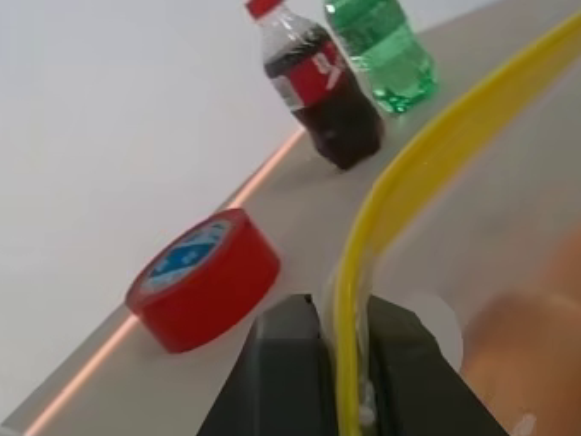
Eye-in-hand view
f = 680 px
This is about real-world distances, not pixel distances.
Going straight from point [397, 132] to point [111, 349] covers 0.298 m.
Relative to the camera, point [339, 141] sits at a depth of 0.544 m.
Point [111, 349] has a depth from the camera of 0.550 m.
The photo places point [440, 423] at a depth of 0.065 m.
